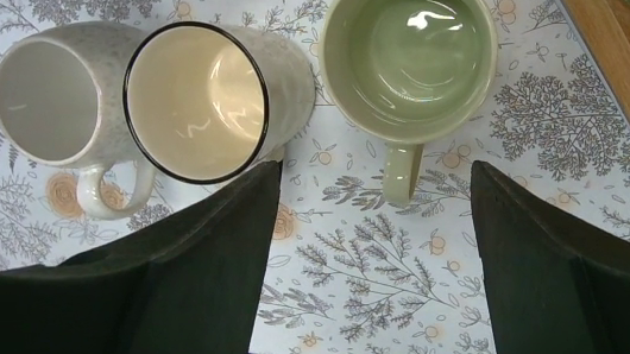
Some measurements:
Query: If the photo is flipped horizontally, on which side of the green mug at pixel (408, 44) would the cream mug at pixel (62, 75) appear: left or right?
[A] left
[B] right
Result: B
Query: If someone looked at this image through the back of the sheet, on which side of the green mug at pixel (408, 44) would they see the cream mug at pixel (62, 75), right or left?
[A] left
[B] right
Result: B
